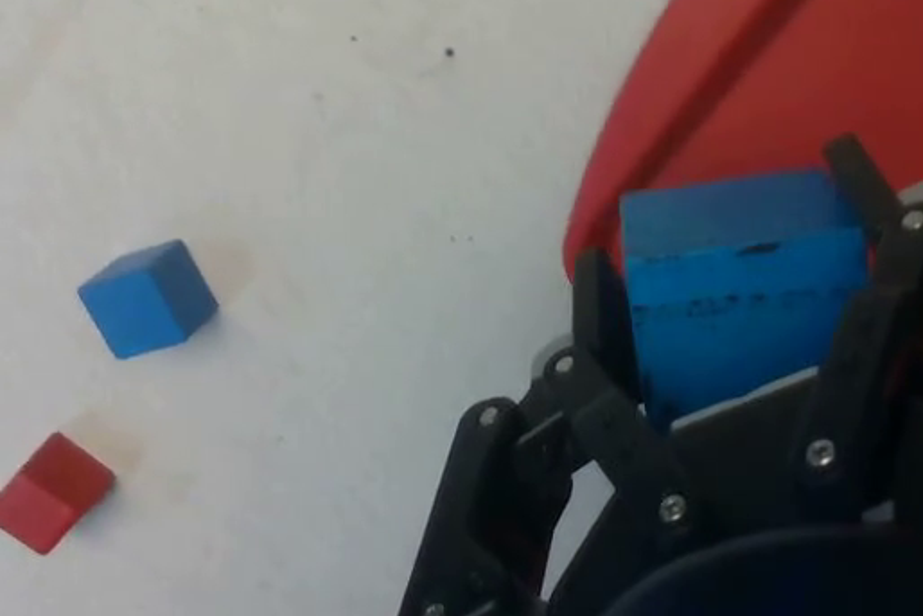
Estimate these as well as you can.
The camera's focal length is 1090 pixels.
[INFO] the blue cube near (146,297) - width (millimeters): 39
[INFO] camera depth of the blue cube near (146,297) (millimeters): 371
